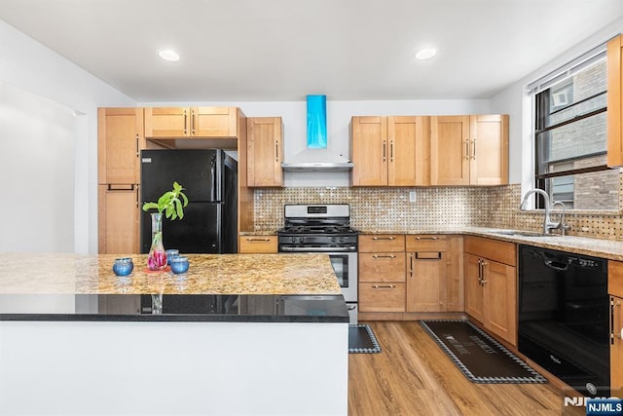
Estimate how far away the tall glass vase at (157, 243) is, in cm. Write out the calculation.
Endpoints: (157, 212), (157, 270)
Physical size ≈ 25.7 cm
Size in pixels = 270 - 212 = 58 px
Focal length ≈ 330 px
Distance = focal length · physical size / size in pixels = 330 · 25.7 / 58 = 146.2 cm
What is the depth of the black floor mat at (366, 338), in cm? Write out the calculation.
Endpoints: (348, 348), (381, 348)
Physical size ≈ 28.4 cm
Size in pixels = 381 - 348 = 33 px
Distance = focal length · physical size / size in pixels = 330 · 28.4 / 33 = 284.0 cm
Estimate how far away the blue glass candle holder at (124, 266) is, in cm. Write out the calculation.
Endpoints: (112, 266), (133, 266)
Physical size ≈ 8.8 cm
Size in pixels = 133 - 112 = 21 px
Distance = focal length · physical size / size in pixels = 330 · 8.8 / 21 = 138.3 cm
